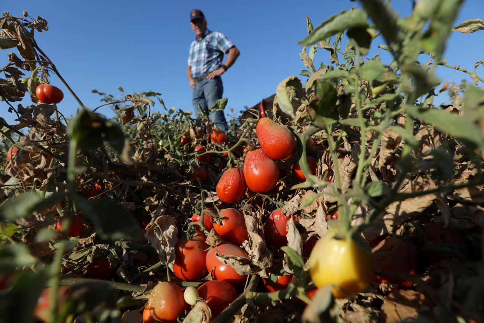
- Is the breadth of the man standing in field at (x=208, y=66) smaller than 0.2 meters?
A: Yes B: No
- B
- Can you tell how far the man standing in field at (x=208, y=66) is from the camera?
A: 6.49 meters B: 13.31 meters C: 3.17 meters
- C
- The blue jeans at (x=209, y=99) is how far from the camera?
A: 2.77 meters B: 1.53 meters C: 5.01 meters
- A
